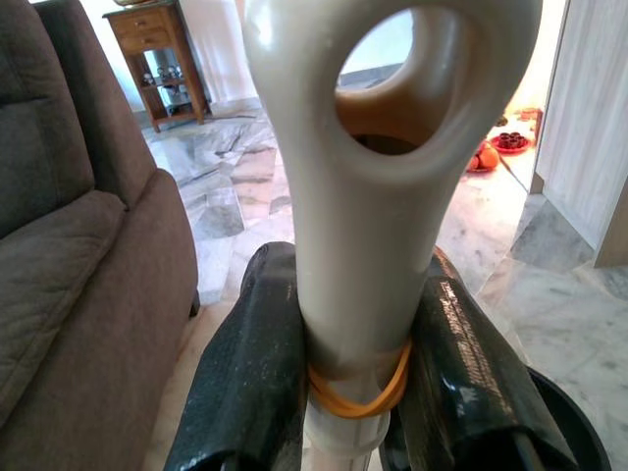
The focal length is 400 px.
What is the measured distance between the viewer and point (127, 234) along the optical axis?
2.675ft

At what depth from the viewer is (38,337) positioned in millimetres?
538

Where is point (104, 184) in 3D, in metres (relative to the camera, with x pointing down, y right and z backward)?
(-0.102, -0.442, -0.828)

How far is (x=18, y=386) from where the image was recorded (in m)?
0.489

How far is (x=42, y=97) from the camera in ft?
2.496

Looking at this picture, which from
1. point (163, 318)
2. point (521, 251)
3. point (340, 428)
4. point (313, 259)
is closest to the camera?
point (313, 259)

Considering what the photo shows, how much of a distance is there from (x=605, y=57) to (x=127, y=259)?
3.851 feet

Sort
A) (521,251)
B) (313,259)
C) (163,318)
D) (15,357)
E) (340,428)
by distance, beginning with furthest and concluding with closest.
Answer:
(521,251)
(163,318)
(15,357)
(340,428)
(313,259)

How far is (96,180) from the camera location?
0.825 m

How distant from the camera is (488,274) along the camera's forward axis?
115.3 cm

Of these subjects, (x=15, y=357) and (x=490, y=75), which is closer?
(x=490, y=75)

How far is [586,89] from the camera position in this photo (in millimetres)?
1040

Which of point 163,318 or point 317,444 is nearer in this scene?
point 317,444

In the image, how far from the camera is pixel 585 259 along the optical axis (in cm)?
113.5

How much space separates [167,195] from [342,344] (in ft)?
3.214

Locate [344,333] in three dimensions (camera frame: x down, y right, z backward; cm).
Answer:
(1.6, 0.4, -6.4)

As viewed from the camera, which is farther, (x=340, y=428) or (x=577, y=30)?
(x=577, y=30)

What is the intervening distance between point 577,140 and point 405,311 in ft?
4.255

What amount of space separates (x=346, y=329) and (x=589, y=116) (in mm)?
1248

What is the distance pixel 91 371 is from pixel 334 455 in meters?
0.655

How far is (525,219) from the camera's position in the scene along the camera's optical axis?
1317 mm

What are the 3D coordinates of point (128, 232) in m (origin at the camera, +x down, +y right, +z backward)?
(-0.004, -0.388, -0.818)

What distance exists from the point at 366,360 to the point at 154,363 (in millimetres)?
872
